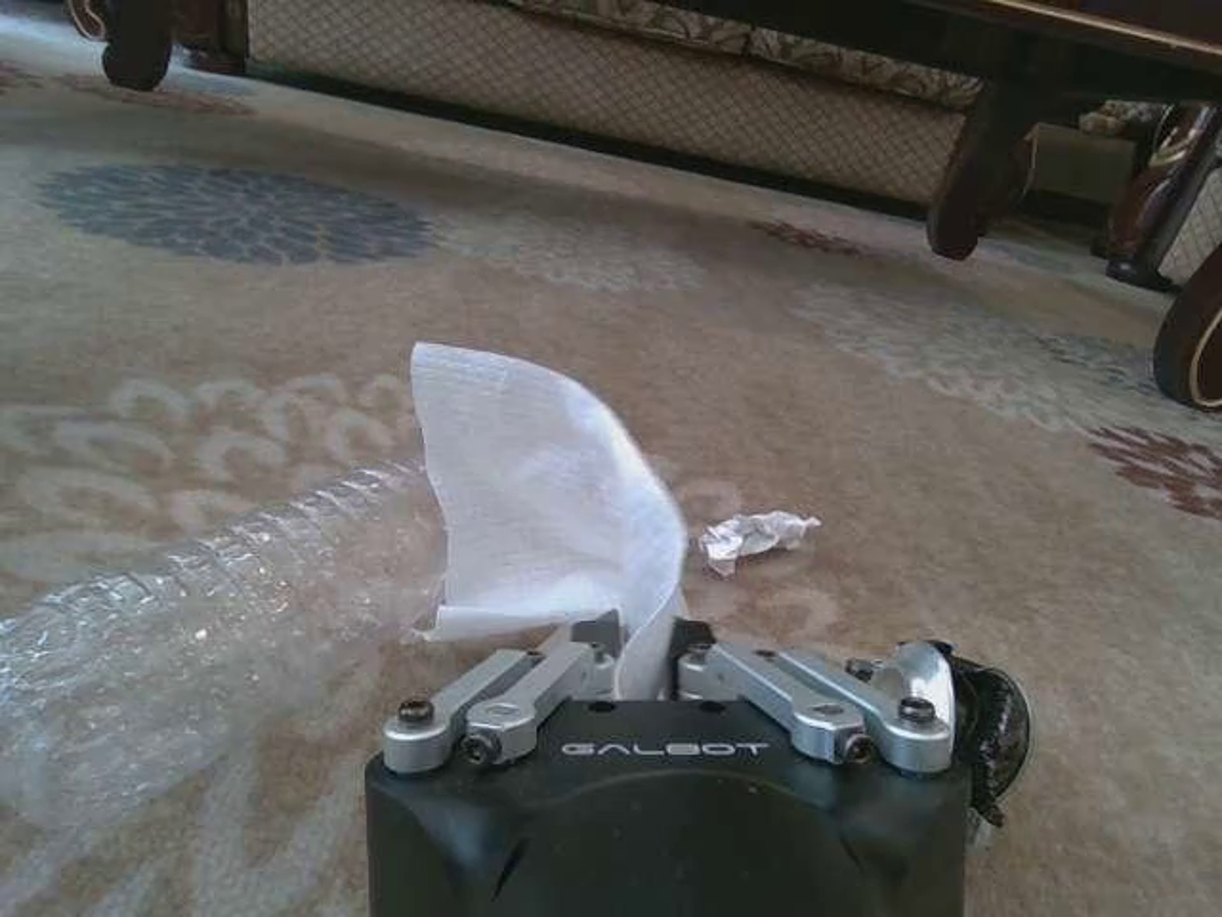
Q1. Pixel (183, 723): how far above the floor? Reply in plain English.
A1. It's 0.0cm up.

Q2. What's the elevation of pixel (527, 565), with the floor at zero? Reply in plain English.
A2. Its height is 4.7cm.

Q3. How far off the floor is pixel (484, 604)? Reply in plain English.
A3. Its height is 3.1cm.

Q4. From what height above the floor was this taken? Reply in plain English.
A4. It's 20.7cm up.

